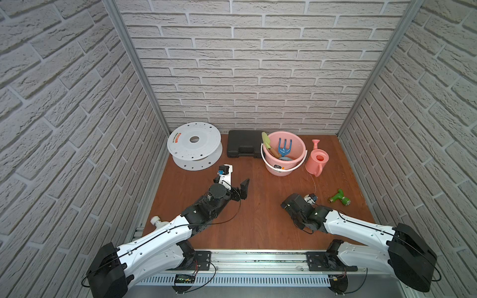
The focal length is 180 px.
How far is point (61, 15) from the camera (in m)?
0.53
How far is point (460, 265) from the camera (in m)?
0.56
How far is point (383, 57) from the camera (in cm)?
84.8
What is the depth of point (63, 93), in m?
0.53
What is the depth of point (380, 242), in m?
0.45
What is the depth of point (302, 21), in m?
0.76
